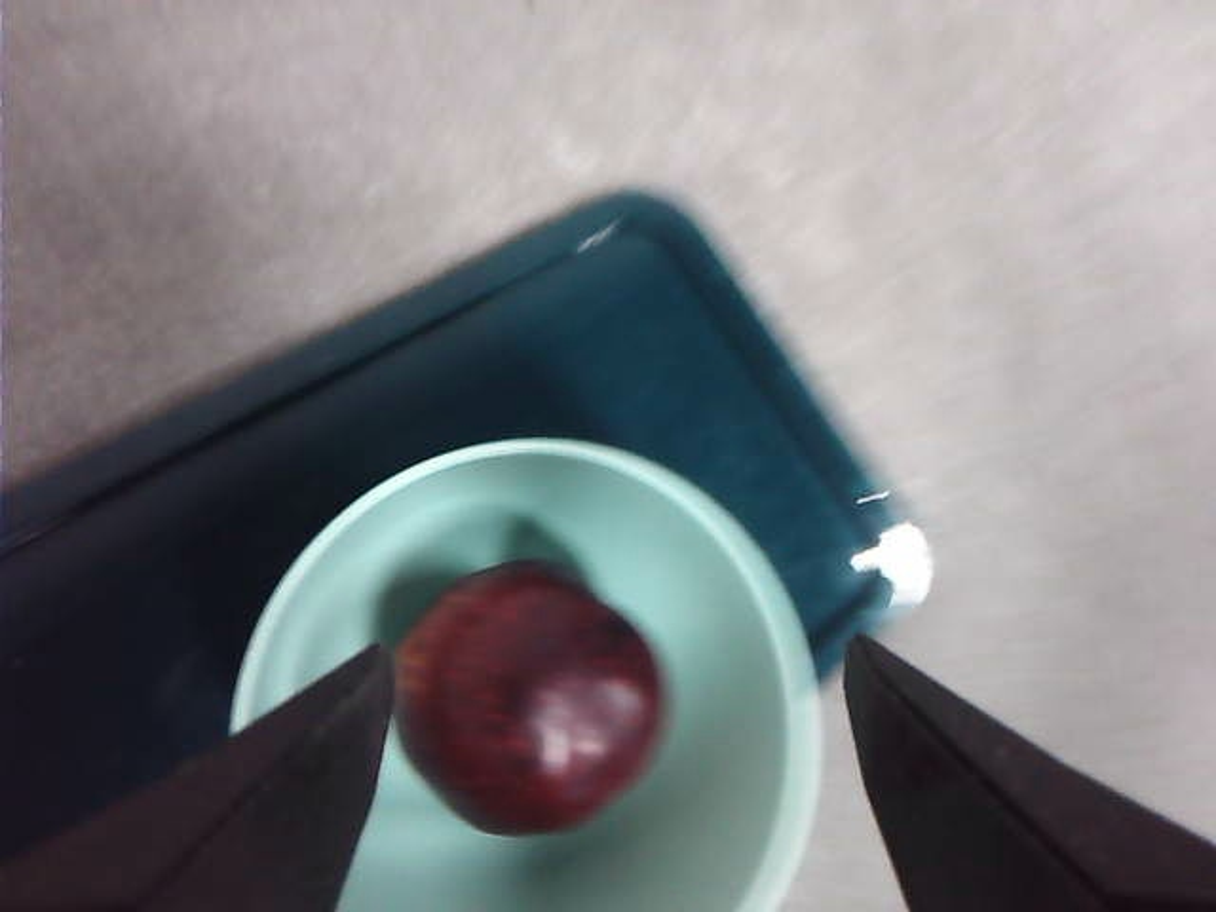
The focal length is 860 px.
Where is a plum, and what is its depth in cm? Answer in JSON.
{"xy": [529, 694], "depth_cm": 17.7}
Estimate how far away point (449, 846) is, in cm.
21.9
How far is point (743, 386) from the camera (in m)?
0.280
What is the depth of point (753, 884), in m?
0.193
